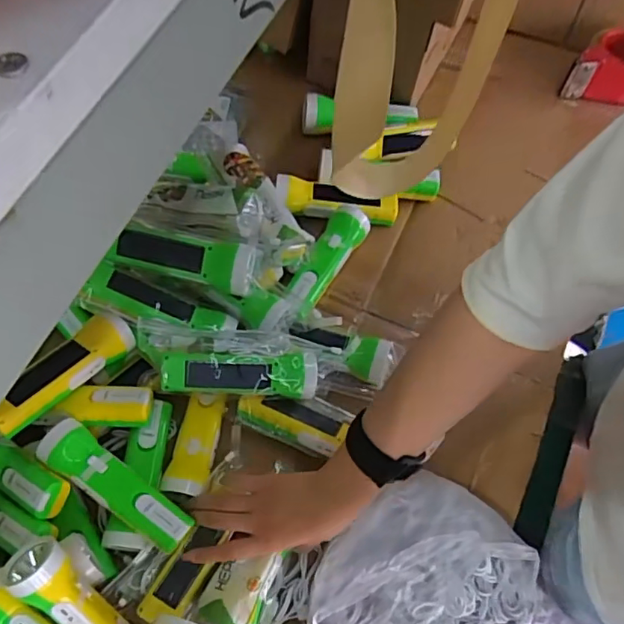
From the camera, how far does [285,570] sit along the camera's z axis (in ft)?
1.732

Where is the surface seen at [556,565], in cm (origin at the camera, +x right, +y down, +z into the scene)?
(27.9, 29.3, 57.6)

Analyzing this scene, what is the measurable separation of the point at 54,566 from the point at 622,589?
497 millimetres

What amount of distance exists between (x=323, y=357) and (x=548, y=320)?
0.314 metres

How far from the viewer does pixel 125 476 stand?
506 millimetres

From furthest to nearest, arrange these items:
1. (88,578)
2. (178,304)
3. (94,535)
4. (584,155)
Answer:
(178,304)
(94,535)
(88,578)
(584,155)

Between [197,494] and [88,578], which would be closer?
[88,578]

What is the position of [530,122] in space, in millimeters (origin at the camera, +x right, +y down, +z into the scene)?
(327, -269, 912)

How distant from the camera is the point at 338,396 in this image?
63.3 centimetres

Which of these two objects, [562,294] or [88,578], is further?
[88,578]

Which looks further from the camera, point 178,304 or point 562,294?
point 178,304

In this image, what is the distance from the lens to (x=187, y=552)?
501 mm

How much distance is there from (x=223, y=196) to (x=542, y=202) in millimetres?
402

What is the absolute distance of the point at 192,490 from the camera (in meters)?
0.532

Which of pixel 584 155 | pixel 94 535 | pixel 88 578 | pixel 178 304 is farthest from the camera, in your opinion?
pixel 178 304

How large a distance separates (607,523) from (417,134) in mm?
592

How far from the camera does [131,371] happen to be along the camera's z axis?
2.005 feet

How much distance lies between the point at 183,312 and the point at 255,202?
0.152 metres

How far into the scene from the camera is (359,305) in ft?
2.420

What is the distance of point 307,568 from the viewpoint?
533 millimetres

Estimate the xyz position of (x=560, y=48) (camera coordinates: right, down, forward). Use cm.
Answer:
(38.4, -38.9, 96.8)

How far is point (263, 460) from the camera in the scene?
1.904ft

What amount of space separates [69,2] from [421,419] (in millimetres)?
345
